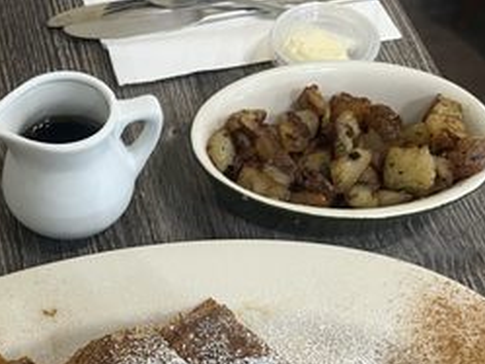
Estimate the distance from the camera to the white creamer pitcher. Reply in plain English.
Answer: In this image, the depth of the white creamer pitcher is roughly 56.1cm.
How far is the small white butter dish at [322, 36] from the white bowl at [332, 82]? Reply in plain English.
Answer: The direct distance between the small white butter dish at [322, 36] and the white bowl at [332, 82] works out to 5.4cm.
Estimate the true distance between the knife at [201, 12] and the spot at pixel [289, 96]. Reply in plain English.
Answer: In the real scene, the knife at [201, 12] and the spot at pixel [289, 96] are separated by 9.8cm, point to point.
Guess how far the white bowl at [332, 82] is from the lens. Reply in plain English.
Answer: Seen from the camera, the white bowl at [332, 82] lies at a depth of 62.8cm.
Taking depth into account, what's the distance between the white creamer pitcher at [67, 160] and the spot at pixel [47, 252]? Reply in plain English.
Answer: The real-world distance between the white creamer pitcher at [67, 160] and the spot at pixel [47, 252] is approximately 6.7cm.
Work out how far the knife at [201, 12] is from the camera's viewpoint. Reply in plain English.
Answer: The range from the camera to the knife at [201, 12] is 69.4cm.
